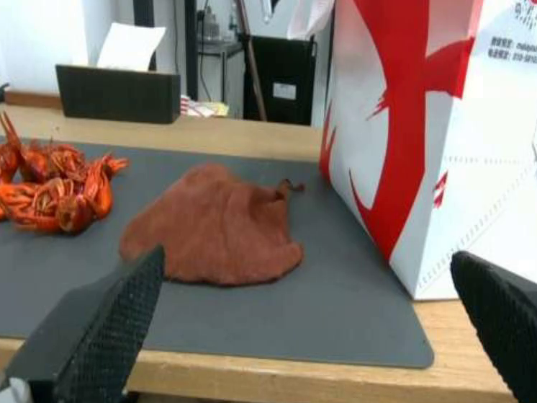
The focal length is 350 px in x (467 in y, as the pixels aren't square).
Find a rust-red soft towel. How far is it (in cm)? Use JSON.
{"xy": [219, 225], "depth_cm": 31.5}
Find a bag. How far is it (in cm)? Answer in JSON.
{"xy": [474, 122], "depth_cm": 25.6}
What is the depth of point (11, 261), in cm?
30.5
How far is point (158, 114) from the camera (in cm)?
75.5
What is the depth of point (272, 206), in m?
0.394
